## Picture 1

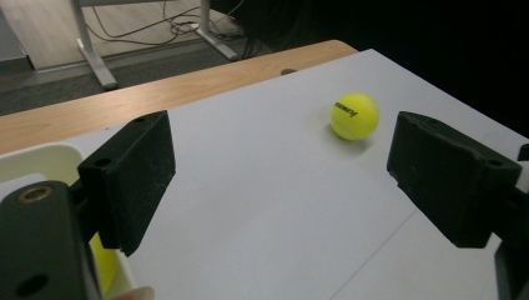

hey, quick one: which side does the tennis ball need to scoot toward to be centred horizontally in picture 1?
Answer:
Left.
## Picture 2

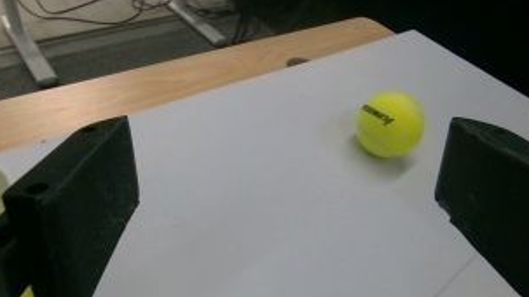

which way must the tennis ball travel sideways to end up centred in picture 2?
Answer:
Left.
